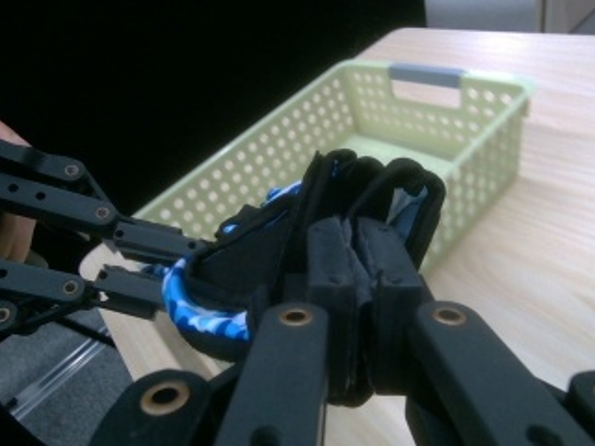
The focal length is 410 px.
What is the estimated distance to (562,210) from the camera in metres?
0.302

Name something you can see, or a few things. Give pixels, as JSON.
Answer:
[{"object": "glove", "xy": [289, 251]}]

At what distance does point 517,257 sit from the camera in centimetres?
28.9

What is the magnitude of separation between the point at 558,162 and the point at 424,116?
12.4 cm

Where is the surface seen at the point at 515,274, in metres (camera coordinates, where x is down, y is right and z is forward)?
(0.036, 0.155, 0.280)

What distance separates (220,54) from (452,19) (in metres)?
0.774

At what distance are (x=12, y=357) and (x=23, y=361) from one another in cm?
7.0

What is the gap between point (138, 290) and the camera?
15.7 centimetres

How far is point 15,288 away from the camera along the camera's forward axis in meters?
0.150

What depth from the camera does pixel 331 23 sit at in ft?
3.284

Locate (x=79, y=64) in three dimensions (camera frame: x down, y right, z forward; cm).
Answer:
(-27.4, -37.5, 70.3)

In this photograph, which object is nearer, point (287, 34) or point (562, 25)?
point (287, 34)

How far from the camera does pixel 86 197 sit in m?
0.165

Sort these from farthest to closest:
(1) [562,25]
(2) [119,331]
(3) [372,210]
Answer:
(1) [562,25] > (2) [119,331] > (3) [372,210]

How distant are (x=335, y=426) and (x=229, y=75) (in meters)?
0.790

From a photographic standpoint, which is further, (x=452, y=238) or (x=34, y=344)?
(x=34, y=344)

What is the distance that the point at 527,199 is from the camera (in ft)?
1.053

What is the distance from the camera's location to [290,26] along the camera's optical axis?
0.932 metres
